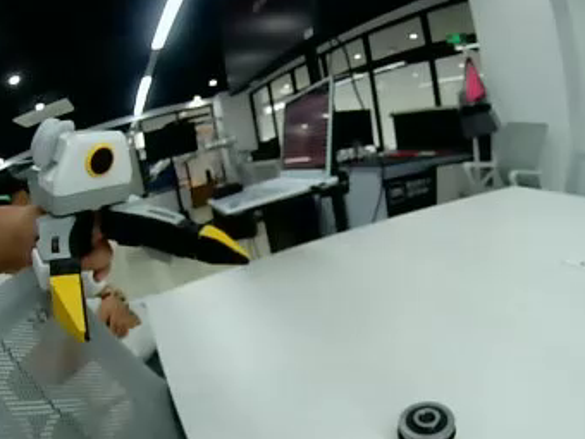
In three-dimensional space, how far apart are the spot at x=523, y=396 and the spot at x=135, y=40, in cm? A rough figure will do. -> Around 406 centimeters
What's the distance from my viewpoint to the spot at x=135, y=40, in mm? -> Around 3213 millimeters
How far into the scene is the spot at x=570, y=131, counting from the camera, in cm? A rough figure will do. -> Around 171 centimeters
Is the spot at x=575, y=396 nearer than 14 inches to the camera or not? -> Yep
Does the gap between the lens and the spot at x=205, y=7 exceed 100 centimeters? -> Yep
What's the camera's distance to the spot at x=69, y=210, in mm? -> Around 227 millimeters
